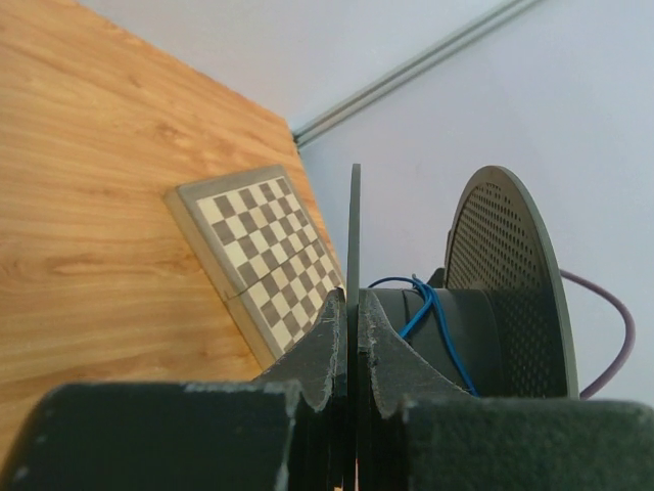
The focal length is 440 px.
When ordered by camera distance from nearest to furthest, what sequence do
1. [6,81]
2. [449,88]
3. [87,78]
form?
[6,81], [87,78], [449,88]

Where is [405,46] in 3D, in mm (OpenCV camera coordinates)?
(152, -386, 850)

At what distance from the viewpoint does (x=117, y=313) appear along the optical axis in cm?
41.3

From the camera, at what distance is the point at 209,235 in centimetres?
53.1

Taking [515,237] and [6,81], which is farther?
[6,81]

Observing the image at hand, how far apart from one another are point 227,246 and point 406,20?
20.81 inches

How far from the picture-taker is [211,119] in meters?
0.694

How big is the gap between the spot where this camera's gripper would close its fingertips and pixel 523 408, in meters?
0.116

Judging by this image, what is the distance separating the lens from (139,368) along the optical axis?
1.335 ft

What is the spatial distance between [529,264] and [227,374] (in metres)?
0.415

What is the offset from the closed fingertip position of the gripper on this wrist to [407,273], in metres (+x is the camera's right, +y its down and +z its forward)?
(0.154, 0.038, 0.735)

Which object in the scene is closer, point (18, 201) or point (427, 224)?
point (18, 201)

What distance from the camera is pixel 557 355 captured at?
12.7 centimetres

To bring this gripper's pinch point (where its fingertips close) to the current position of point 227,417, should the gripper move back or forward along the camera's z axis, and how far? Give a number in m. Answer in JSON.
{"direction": "back", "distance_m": 0.115}

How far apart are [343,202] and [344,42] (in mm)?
319

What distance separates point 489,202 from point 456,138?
73.0 cm

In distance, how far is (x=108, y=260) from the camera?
0.429m

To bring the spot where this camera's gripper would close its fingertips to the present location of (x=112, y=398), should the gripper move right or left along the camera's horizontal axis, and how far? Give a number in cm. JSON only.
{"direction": "left", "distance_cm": 2.6}

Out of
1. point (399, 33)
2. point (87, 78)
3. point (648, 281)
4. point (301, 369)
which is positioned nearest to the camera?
point (301, 369)

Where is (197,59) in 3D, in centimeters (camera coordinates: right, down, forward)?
(-20.0, -28.9, 70.3)

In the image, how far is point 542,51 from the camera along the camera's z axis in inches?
31.35

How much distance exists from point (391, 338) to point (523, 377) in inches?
2.90

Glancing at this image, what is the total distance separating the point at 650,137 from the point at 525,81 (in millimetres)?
236

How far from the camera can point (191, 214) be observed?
1.716ft

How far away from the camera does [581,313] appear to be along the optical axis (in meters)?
0.737

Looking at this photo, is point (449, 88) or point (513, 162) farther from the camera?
point (449, 88)

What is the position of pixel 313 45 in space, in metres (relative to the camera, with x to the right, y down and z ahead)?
(-0.023, -0.342, 0.760)
